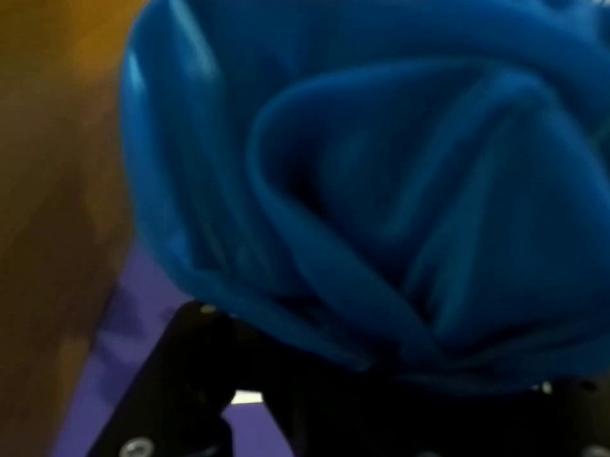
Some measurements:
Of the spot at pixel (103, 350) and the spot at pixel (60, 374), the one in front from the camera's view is the spot at pixel (60, 374).
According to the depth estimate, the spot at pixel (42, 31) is 39cm from the camera.
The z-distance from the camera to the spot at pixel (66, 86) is 43cm.
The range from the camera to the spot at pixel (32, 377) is 37cm.
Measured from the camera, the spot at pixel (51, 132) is 40cm away.
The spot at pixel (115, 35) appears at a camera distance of 57cm.
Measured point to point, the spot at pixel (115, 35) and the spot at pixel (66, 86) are 17cm apart.
